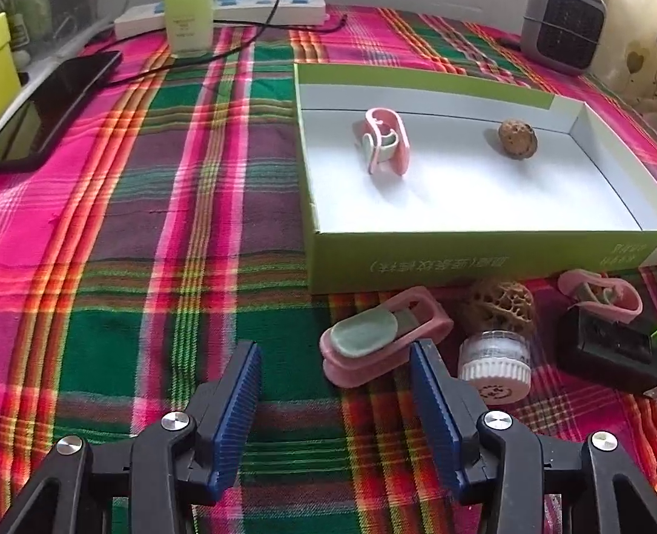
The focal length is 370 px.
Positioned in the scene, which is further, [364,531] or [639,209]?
[639,209]

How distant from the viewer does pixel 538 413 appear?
12.4cm

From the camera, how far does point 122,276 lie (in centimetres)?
14.7

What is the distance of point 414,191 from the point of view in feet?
0.628

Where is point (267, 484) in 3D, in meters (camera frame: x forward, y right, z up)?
(0.106, -0.020, -0.071)

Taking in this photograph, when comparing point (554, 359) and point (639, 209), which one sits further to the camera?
point (639, 209)

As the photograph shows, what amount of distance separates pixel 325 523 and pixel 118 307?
0.377 ft

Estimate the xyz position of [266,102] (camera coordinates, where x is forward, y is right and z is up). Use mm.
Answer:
(236, -43, 113)

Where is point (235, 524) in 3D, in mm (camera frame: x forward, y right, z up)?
(96, -30, -83)

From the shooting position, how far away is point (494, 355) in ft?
0.371

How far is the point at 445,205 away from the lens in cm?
18.8

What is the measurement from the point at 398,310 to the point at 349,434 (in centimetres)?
4.7

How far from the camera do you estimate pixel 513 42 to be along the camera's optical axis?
0.421 metres

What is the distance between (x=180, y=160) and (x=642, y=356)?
0.259 m

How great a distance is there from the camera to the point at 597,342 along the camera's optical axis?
0.406ft

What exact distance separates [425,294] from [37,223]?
0.663 ft

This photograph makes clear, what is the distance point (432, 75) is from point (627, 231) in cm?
15.7

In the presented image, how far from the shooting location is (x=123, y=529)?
88mm

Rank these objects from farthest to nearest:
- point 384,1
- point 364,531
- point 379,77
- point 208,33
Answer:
point 384,1, point 208,33, point 379,77, point 364,531

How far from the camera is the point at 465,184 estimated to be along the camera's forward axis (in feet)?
0.657

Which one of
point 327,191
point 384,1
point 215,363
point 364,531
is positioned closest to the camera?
point 364,531

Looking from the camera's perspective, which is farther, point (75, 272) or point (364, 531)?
point (75, 272)

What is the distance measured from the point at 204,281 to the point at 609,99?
1.797 ft
